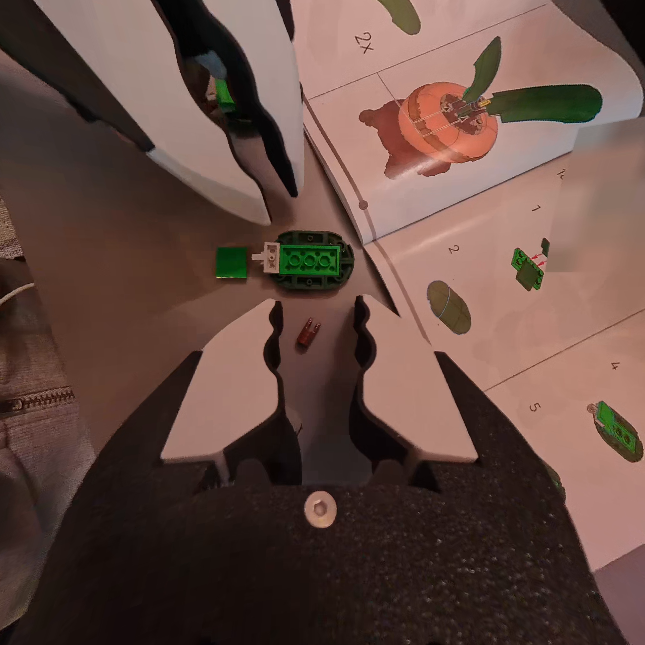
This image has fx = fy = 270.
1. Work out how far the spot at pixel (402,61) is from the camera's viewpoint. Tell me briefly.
The spot at pixel (402,61) sits 0.165 meters from the camera.
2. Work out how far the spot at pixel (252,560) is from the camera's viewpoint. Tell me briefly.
The spot at pixel (252,560) sits 0.043 meters from the camera.
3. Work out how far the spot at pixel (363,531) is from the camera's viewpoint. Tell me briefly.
The spot at pixel (363,531) sits 0.047 meters from the camera.
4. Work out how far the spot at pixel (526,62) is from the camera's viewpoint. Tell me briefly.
The spot at pixel (526,62) sits 0.160 meters from the camera.
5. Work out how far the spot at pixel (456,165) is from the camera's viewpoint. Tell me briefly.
The spot at pixel (456,165) sits 0.149 meters from the camera.
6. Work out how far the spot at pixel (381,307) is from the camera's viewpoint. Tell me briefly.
The spot at pixel (381,307) sits 0.116 meters from the camera.
